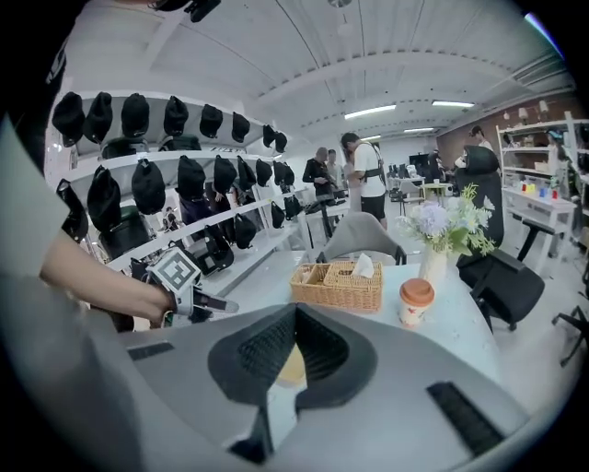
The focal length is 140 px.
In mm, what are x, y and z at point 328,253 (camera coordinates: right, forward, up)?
(210, 909, -118)

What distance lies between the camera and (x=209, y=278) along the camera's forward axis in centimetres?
83.6

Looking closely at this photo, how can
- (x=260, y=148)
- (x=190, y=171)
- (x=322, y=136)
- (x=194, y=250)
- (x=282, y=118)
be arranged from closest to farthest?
(x=190, y=171), (x=194, y=250), (x=260, y=148), (x=282, y=118), (x=322, y=136)

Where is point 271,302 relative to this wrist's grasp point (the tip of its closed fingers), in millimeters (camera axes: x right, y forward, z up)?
(-94, 407, -210)

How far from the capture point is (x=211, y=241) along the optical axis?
721 mm

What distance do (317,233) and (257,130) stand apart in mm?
1830

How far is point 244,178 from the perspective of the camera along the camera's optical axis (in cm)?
97.1

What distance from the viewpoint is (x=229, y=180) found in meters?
0.816

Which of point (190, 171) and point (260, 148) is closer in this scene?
point (190, 171)

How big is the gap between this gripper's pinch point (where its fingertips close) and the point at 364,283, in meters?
0.336

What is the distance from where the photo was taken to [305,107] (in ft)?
8.007

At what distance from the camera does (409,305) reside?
0.246 m

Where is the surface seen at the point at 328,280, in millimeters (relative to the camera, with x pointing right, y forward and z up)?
(100, 423, -141)

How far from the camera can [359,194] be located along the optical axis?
1.741 meters

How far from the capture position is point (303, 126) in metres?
3.388

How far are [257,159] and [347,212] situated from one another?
3.393 feet

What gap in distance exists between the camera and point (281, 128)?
2.783 metres

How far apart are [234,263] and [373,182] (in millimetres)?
1719

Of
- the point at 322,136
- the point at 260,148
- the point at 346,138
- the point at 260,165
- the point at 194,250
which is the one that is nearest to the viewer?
the point at 194,250

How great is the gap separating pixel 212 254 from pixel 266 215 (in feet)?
4.915

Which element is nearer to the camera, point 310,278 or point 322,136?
point 310,278

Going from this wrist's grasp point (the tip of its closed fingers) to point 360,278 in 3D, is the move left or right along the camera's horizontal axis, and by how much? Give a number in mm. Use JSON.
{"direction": "right", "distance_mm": 198}

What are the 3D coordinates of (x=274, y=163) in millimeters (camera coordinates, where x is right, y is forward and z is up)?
(-234, 1377, 777)

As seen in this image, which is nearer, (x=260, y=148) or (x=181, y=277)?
(x=181, y=277)

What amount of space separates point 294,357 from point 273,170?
1512 mm

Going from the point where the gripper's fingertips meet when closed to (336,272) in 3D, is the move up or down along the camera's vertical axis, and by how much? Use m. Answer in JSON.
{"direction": "down", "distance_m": 0.069}

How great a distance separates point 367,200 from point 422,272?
1.530 m
